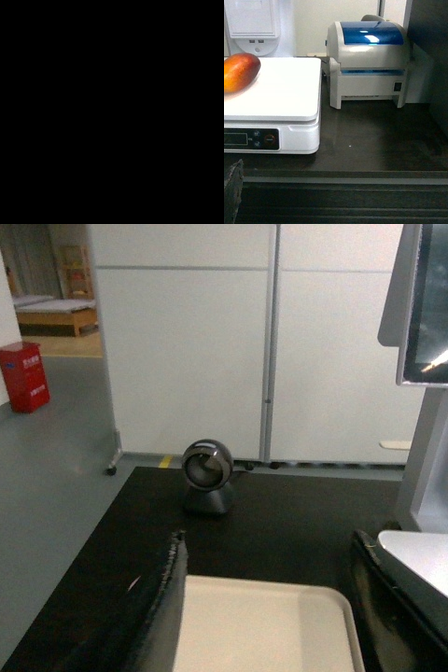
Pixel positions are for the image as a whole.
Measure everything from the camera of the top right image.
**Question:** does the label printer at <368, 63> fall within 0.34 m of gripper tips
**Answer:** no

